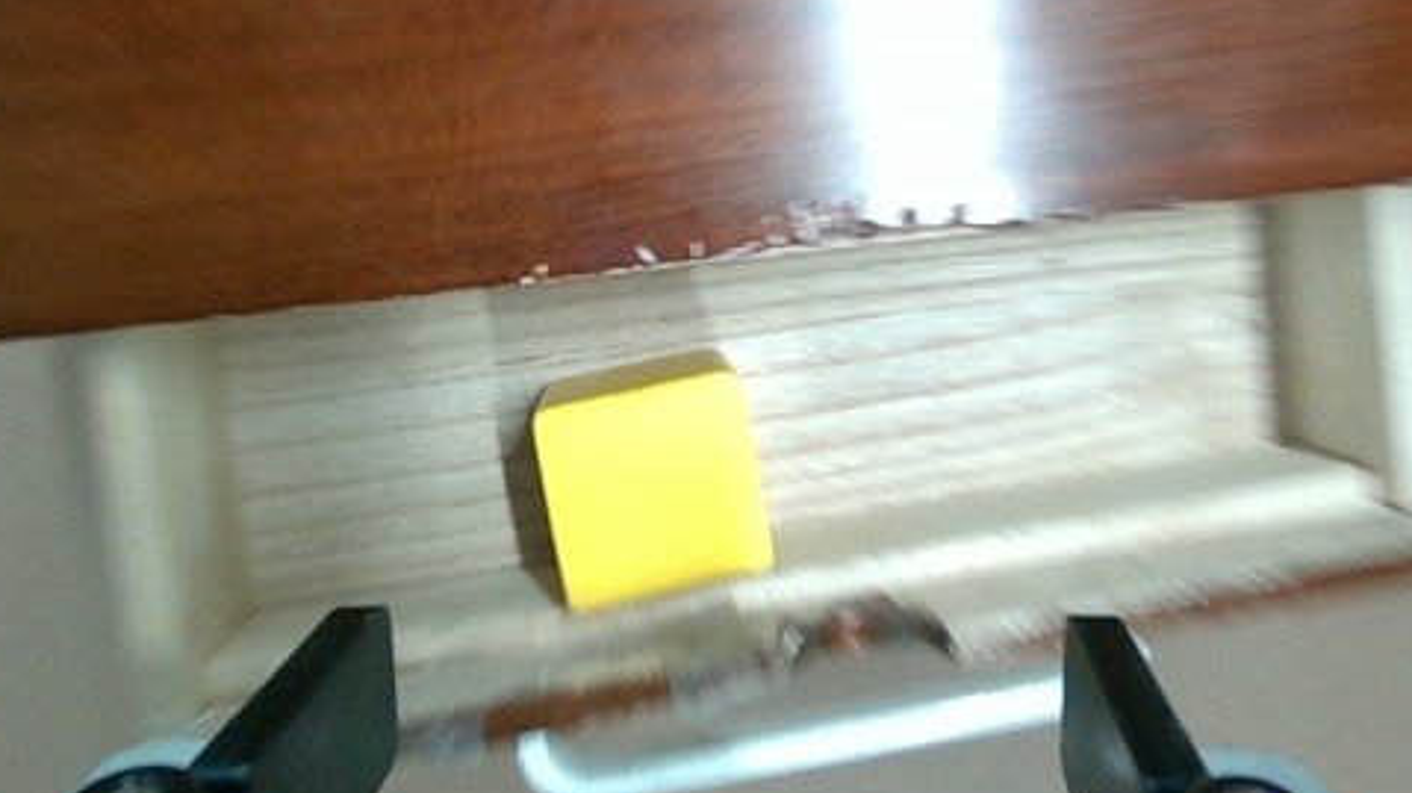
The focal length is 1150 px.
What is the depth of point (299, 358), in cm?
30.7
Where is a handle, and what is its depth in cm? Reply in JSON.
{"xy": [779, 741], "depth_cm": 29.3}
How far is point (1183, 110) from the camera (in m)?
0.248
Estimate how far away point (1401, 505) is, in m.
0.308
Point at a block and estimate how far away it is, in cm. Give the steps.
Location: (649, 476)
Edge pixels: (544, 502), (758, 456)
Span in the image = sqrt((758 - 544)^2 + (502 - 456)^2) = 219 px
Physical span: about 5.5 cm
Depth = focal length * physical span / span in the image = 1150 * 5.5 / 219 = 28.9 cm
